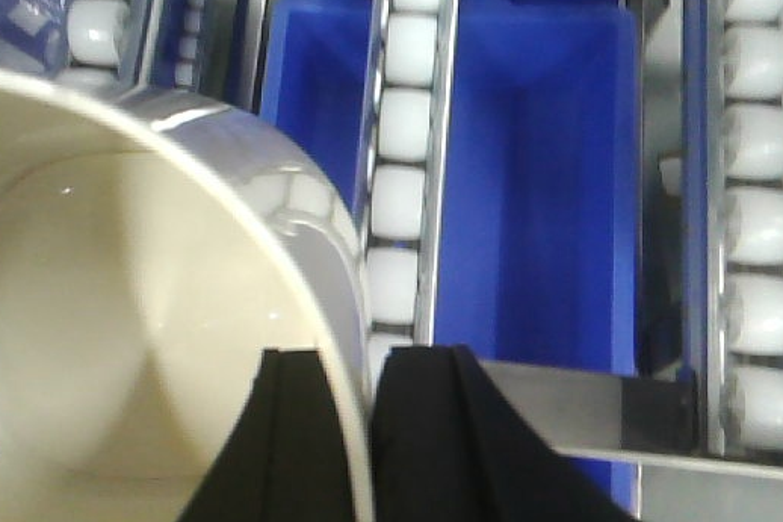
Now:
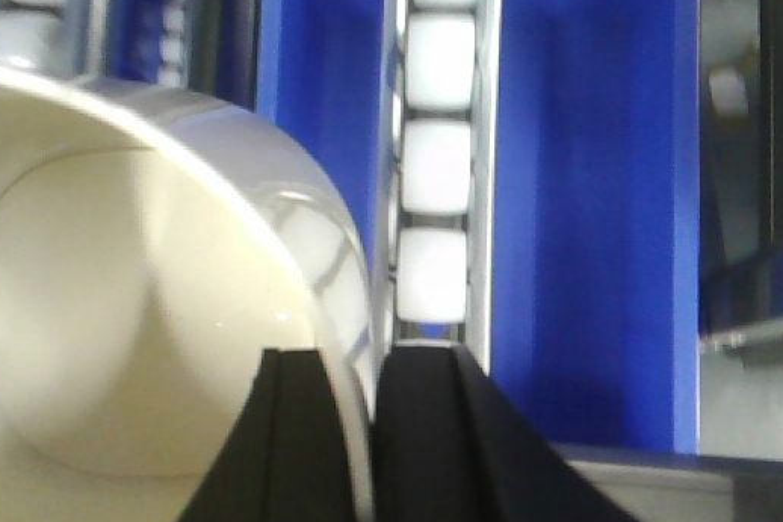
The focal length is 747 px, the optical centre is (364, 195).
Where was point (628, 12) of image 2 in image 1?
[580, 85]
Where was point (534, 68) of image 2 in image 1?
[500, 132]
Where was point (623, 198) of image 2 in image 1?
[574, 246]
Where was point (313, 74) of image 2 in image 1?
[305, 125]
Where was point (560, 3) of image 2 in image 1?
[523, 76]
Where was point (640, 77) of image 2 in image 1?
[589, 139]
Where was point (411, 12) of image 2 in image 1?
[389, 12]
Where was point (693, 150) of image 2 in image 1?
[629, 195]
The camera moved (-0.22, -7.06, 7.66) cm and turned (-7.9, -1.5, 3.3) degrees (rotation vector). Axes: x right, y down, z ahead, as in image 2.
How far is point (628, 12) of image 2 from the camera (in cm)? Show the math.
In image 1: (580, 85)
Lens distortion: small
With the camera's turn undone = (580, 85) rotated by (7.9, 1.5, -3.3) degrees = (599, -38)
Shift in y = -38 − 12 = -50 px
Pixels from centre = -38 − 195 = -233 px
Depth = (focal length × move down − pixels from centre × move ahead) ÷ shift = (747 × (-7.06) − (-233) × 7.66) ÷ (-50) = (-5273.82 − (-1784.78)) ÷ (-50) = -3489.04 ÷ (-50) = 69.8 cm
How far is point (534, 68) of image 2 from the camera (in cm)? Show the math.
In image 1: (500, 132)
Lens distortion: small
With the camera's turn undone = (500, 132) rotated by (7.9, 1.5, -3.3) degrees = (517, 17)
Shift in y = 17 − 68 = -51 px
Pixels from centre = 17 − 195 = -178 px
Depth = (focal length × move down − pixels from centre × move ahead) ÷ shift = (747 × (-7.06) − (-178) × 7.66) ÷ (-51) = (-5273.82 − (-1363.48)) ÷ (-51) = -3910.34 ÷ (-51) = 76.7 cm
